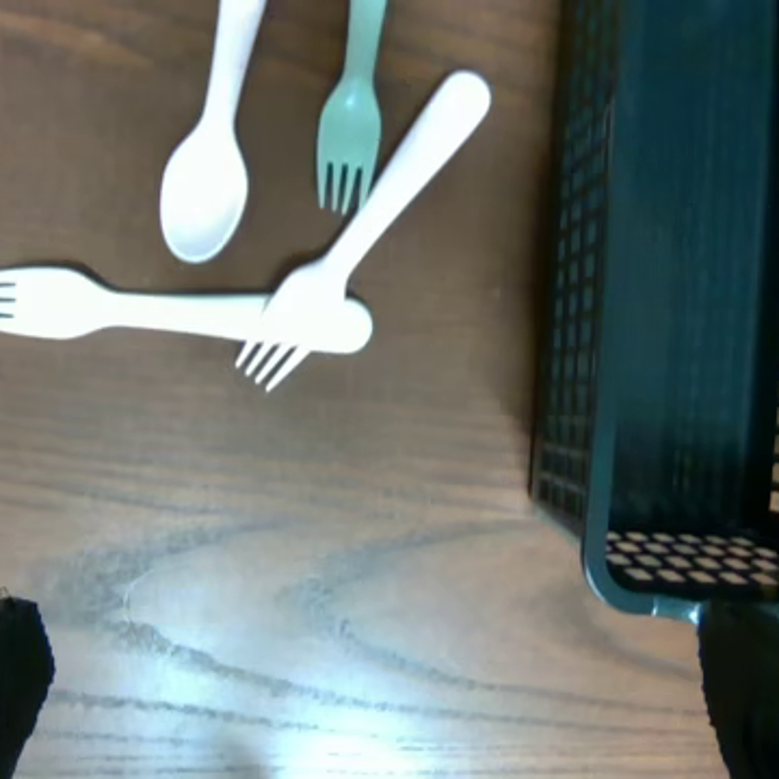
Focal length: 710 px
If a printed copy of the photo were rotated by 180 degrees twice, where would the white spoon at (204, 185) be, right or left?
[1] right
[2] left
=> 2
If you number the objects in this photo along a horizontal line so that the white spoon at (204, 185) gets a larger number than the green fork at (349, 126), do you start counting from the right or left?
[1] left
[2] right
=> 2
